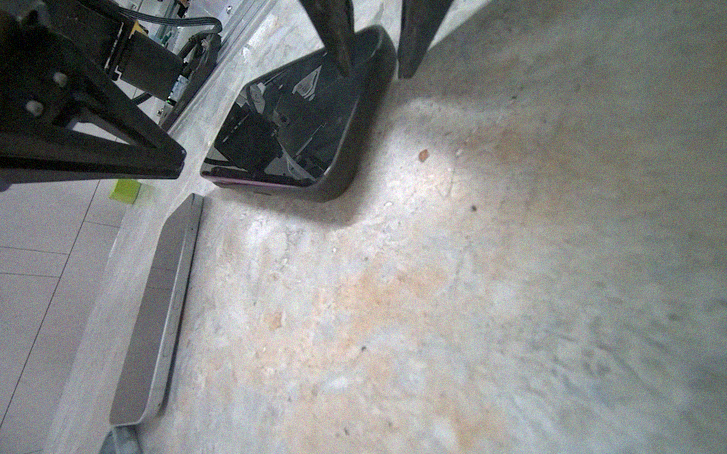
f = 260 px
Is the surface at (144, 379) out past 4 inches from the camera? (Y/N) Y
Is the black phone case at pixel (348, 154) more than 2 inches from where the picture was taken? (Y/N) Y
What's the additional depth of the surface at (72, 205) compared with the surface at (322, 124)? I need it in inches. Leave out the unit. 15.5
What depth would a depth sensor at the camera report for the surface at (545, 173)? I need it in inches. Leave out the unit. 2.3
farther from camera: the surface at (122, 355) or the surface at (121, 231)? surface at (121, 231)
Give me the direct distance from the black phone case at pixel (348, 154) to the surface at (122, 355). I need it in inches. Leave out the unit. 11.8
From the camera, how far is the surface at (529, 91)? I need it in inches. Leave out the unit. 2.5
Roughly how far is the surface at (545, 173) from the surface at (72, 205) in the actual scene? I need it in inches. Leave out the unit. 28.6
